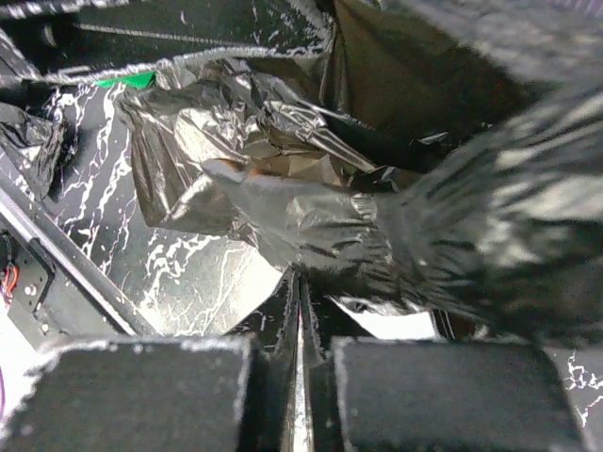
Query: Compute the depth difference, point (6, 282) minus point (141, 312). In centimetres, please. Leave out the unit.
Result: 8.0
Query: Which is more close to camera, point (7, 278) or point (259, 284)?
Result: point (259, 284)
Query: Depth-wise, which is further back, point (58, 176) or point (47, 392)?
Result: point (58, 176)
Query: Estimate the distance between the camera and point (89, 238). In centimetres, please. Leave out the unit.
Result: 46.8
Query: Give the 3D distance separating point (7, 278) and point (141, 312). In centimetres, please. Leave out the unit.
Result: 24.0
Query: Point (58, 176) and point (6, 282): distance in centimetres? Leave out the unit.
Result: 17.4
Query: If you measured straight from point (89, 238) to point (259, 284) with a ruler, what would you get in centimetres? Leave out the unit.
Result: 25.2
